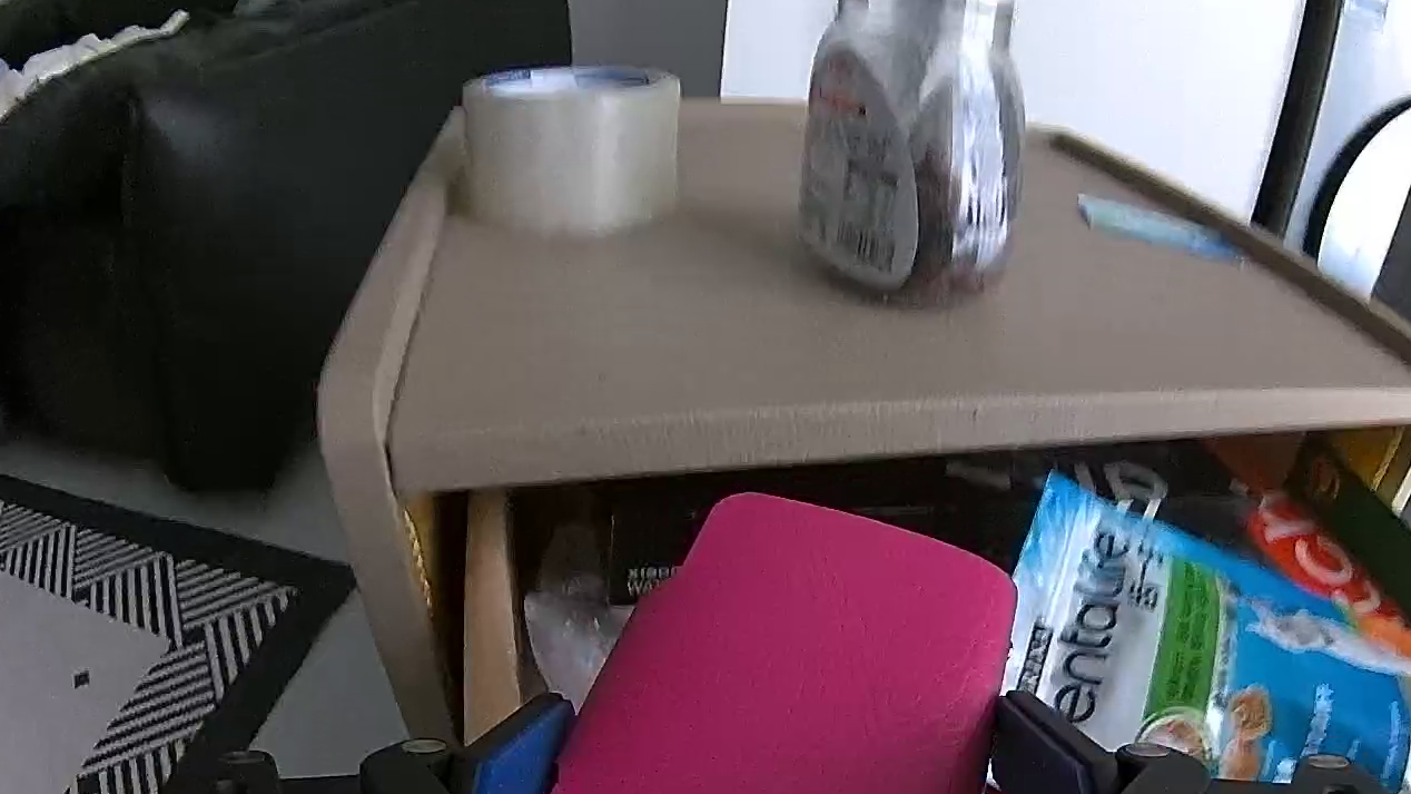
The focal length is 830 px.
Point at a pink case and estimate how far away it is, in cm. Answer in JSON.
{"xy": [777, 751], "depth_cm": 12.1}
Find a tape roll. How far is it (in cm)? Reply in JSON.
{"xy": [572, 147], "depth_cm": 29.6}
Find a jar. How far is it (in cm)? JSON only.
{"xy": [918, 117], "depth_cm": 23.2}
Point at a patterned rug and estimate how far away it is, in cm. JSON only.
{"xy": [214, 625], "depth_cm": 66.8}
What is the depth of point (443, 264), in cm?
27.0
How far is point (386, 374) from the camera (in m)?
0.192
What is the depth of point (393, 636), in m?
0.214
